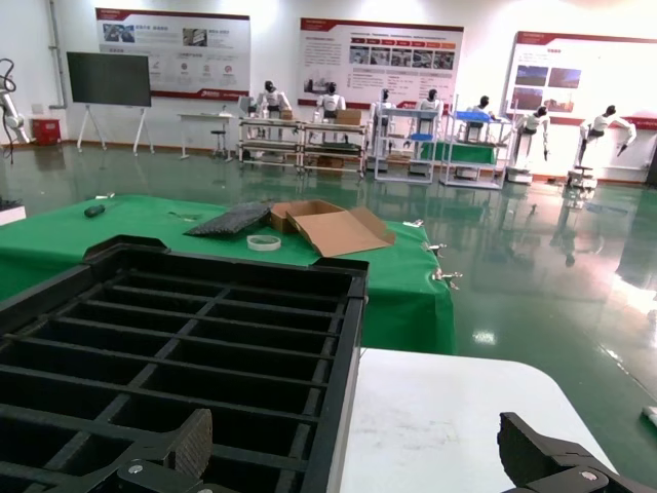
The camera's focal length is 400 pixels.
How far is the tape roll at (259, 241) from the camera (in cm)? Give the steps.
True size ≈ 8.7 cm
Opposite edges: (247, 243), (280, 243)
Apparent size = 280 − 247 = 33 px
Depth = focal length × true size / apparent size = 400 × 8.7 / 33 = 105.5 cm
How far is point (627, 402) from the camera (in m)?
1.83
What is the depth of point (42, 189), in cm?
455.7
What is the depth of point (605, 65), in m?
6.17
